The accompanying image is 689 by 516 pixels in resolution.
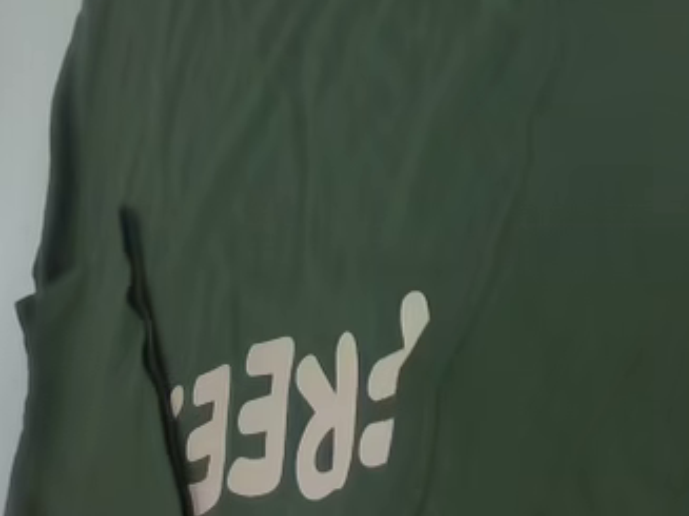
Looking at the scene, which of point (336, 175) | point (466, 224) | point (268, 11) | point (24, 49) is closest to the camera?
point (466, 224)

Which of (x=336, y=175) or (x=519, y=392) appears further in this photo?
(x=336, y=175)

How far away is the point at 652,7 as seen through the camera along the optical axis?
0.317 m

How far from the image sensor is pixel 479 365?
0.345 metres

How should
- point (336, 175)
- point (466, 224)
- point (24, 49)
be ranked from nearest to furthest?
1. point (466, 224)
2. point (336, 175)
3. point (24, 49)

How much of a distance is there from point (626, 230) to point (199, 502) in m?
0.227

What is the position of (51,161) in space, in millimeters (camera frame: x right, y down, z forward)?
(-156, -51, 691)

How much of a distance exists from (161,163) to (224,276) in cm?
9.8

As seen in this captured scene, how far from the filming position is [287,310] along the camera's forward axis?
1.467 ft

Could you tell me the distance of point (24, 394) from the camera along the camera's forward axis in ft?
2.227

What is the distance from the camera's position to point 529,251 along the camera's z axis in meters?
0.338

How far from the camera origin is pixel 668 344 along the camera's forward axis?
29.0 cm

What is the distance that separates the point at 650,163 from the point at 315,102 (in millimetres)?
180

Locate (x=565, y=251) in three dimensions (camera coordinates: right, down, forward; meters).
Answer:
(0.057, -0.002, 0.325)

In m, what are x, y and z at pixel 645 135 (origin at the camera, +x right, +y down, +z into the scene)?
(0.073, -0.030, 0.310)

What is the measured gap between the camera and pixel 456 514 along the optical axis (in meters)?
0.337

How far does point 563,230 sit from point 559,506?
7.1 centimetres

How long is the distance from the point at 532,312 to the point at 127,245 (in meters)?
0.294

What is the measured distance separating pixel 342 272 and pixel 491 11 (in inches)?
3.89

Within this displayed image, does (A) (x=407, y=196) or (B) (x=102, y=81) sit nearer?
(A) (x=407, y=196)

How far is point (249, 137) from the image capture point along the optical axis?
503mm

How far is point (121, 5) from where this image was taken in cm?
67.3
